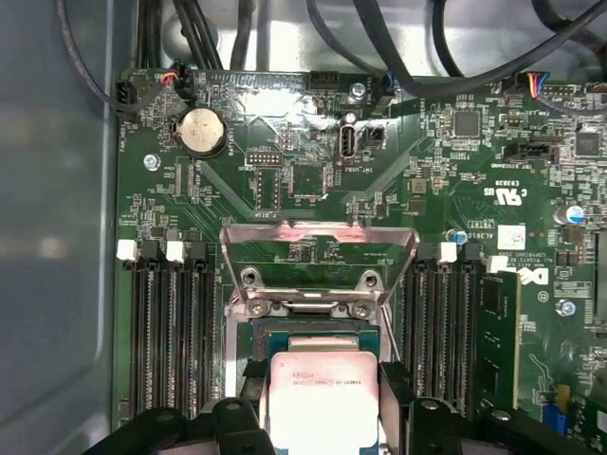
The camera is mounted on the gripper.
What distance is point (x=137, y=383) from the camera at (cm)? 17.3
Estimate how far from the lens point (x=435, y=92) is. [cm] 16.6
What depth does the camera see point (x=486, y=112) at (cm)? 17.7
Length of the straight line joining point (x=435, y=92) and point (x=193, y=326) (cm)? 15.3
What's the depth of point (x=359, y=173) in this frame (cm)? 17.6
What's the depth of point (x=193, y=326) in this frame (cm)? 17.3
How much distance separates the camera from point (x=446, y=72) (cm)? 18.8
